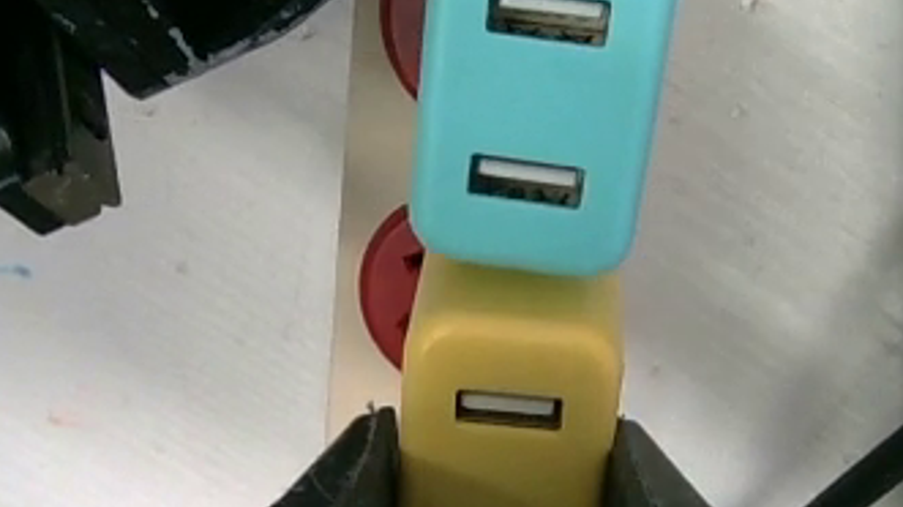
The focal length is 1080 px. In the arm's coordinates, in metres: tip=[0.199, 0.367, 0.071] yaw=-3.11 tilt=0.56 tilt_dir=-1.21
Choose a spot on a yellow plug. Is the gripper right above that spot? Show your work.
Yellow plug: at (508, 352)
Going straight down, the gripper lands at: (500, 443)
Offset right in the picture: about 0.005 m
Offset up in the picture: about 0.021 m
Picture right, in the arm's axes = (cos(yaw), sin(yaw)) = (cos(-3.11), sin(-3.11)) = (-1.000, -0.032)
Picture up, in the arm's axes = (-sin(yaw), cos(yaw)) = (0.032, -1.000)
Move = offset right * picture right + offset up * picture up = 0.005 * (-1.000, -0.032) + 0.021 * (0.032, -1.000) = (-0.004, -0.021) m
Goal = tip + move = (0.199, 0.367) + (-0.004, -0.021) = (0.195, 0.346) m
Distance to move = sqrt((-0.004)^2 + (-0.021)^2) = 0.021 m
Lined up (within 0.02 m)? 0.021 >= 0.02, so no
